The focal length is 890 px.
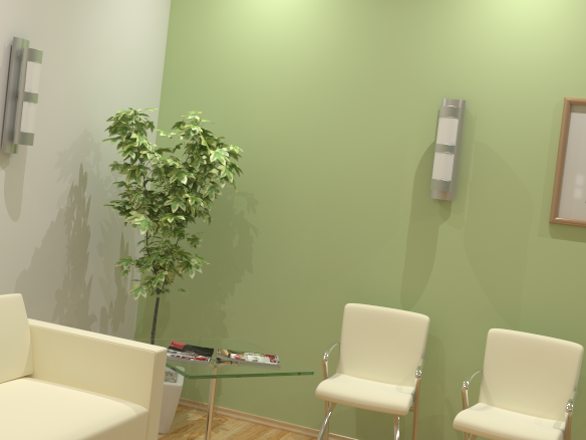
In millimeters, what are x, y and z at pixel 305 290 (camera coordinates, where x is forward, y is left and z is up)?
(5544, -75, -436)

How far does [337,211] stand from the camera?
17.9 feet

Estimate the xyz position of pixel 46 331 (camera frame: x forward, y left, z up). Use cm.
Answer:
(417, 117, -53)

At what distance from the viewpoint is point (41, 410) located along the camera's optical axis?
11.8ft

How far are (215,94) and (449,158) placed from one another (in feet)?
5.19

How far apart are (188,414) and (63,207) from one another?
1604 mm

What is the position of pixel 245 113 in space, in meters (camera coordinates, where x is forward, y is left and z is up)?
(5.66, 0.30, 0.68)

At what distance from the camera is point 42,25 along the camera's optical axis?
4558 mm

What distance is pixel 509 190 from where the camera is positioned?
5.13 meters

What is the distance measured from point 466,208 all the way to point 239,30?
1814 millimetres

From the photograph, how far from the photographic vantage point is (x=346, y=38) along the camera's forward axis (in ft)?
17.8

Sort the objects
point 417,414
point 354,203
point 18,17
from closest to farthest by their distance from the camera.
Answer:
point 18,17, point 417,414, point 354,203

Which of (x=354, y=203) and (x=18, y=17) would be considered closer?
(x=18, y=17)

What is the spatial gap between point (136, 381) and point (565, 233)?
2.51m

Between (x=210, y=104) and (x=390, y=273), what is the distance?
159 centimetres

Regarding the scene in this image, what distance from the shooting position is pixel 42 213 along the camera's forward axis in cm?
478

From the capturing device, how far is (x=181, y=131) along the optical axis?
16.7 ft

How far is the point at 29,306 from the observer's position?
478 centimetres

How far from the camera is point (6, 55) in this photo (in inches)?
170

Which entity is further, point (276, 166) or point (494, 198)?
point (276, 166)

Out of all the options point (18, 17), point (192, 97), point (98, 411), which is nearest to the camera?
point (98, 411)

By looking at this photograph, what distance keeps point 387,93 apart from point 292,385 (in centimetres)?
188
